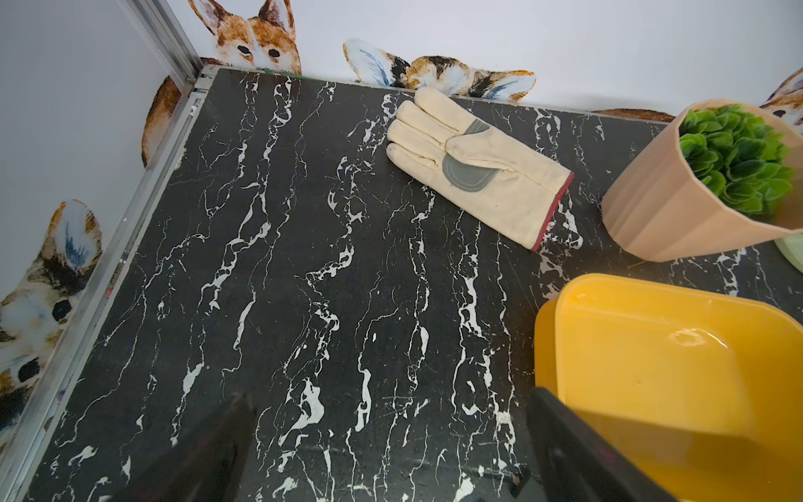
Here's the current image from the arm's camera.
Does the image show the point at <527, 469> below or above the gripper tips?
The point at <527, 469> appears below the gripper tips in the image.
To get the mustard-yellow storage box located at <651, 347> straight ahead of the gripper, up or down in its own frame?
Go down.
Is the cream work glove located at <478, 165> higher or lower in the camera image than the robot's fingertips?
In the camera image, the cream work glove located at <478, 165> appears higher than the robot's fingertips.
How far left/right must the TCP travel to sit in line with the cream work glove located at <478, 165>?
4.5 in to the right or so.
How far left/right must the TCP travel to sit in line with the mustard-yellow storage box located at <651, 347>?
11.1 in to the right or so.
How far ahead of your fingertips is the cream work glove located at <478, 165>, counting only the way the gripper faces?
12.4 in or so.
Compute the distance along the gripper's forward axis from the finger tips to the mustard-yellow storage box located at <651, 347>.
It's 6.4 in.
